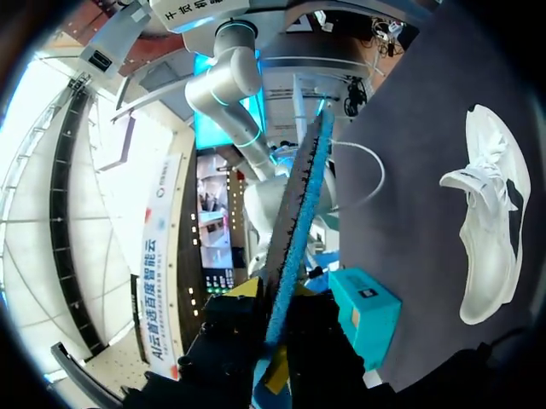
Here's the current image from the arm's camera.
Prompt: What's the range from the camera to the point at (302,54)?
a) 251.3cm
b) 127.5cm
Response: b

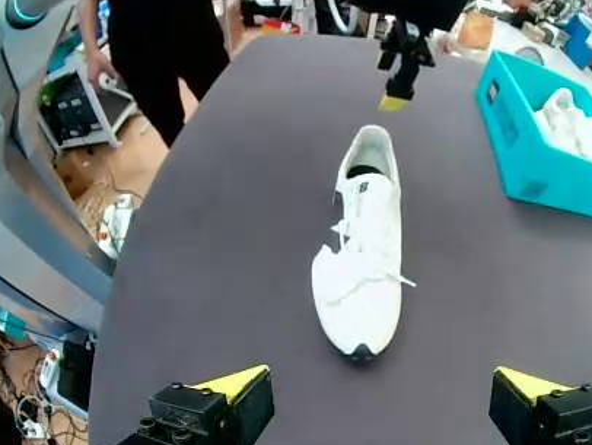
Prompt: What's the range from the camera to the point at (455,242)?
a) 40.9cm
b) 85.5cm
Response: a

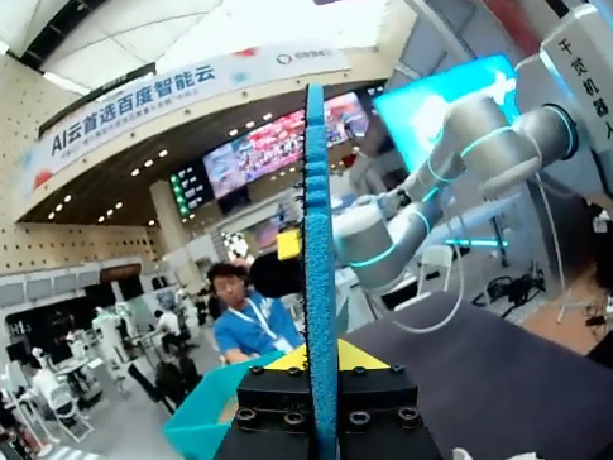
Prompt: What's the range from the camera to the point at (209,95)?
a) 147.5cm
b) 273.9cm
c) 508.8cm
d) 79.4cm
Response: c

